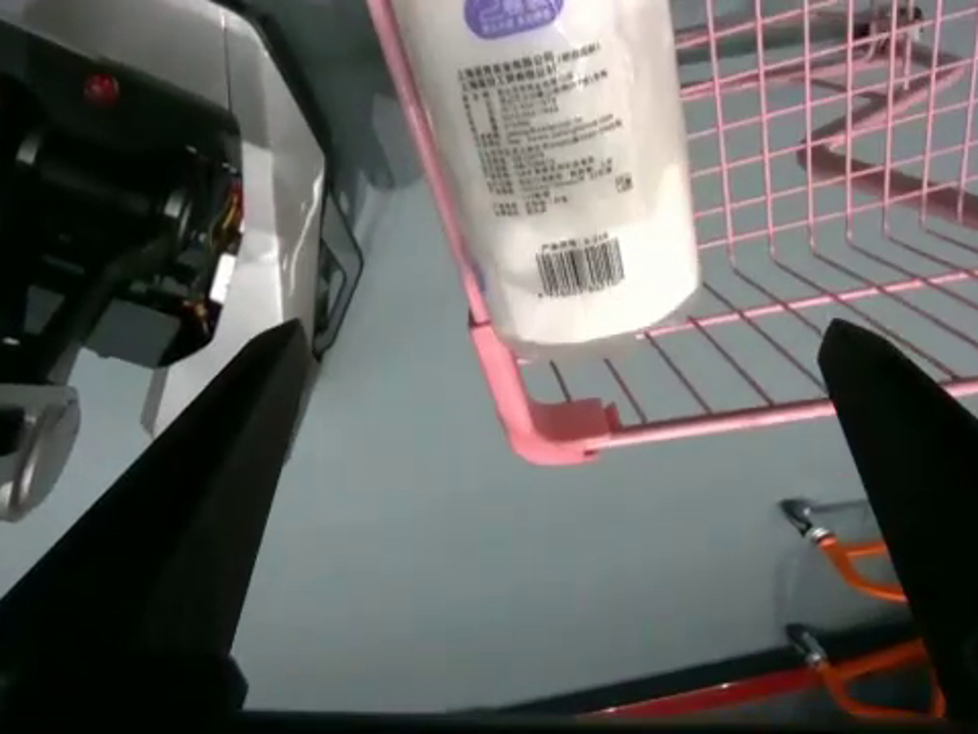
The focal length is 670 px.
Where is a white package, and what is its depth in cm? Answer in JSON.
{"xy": [545, 72], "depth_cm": 18.1}
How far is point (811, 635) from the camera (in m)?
1.650
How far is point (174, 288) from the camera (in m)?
0.905
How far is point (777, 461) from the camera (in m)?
1.300
